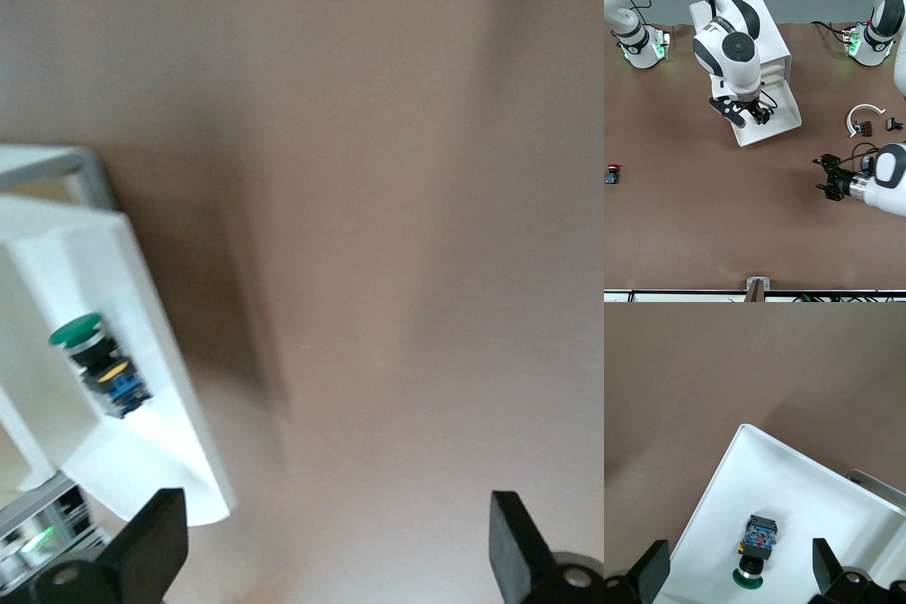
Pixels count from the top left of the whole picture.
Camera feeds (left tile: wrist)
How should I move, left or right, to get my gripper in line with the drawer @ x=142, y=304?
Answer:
left
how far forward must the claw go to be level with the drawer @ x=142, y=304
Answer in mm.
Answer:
179 millimeters
